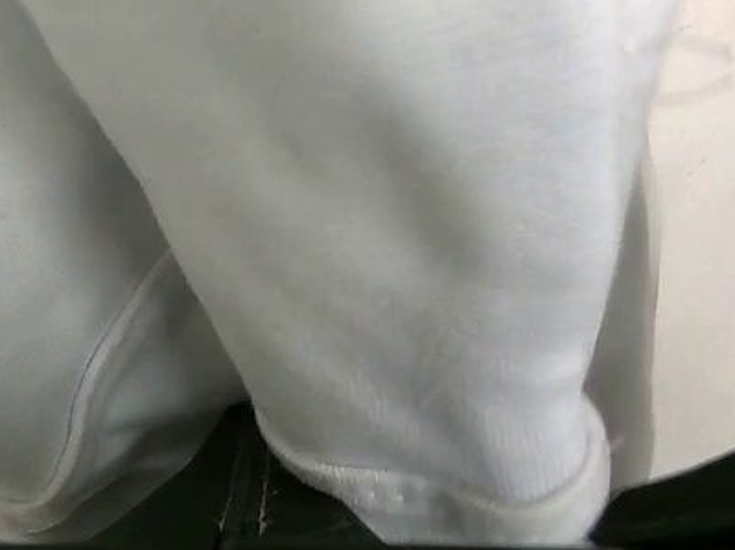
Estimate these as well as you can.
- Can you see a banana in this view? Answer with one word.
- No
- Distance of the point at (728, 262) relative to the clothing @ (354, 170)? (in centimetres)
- Roughly 30.9 centimetres.
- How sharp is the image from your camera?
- Soft and somewhat blurry
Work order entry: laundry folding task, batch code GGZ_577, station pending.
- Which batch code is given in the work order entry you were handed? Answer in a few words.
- GGZ_577
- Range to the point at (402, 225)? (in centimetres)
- Roughly 9.3 centimetres.
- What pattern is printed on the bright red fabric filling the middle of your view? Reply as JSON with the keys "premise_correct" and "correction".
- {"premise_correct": false, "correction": "The fabric in the middle is plain white or pale grey, not bright red, and no printed pattern is visible."}
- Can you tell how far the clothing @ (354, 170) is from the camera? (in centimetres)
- Roughly 9.1 centimetres.
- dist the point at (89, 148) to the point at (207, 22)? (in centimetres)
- Roughly 3.7 centimetres.
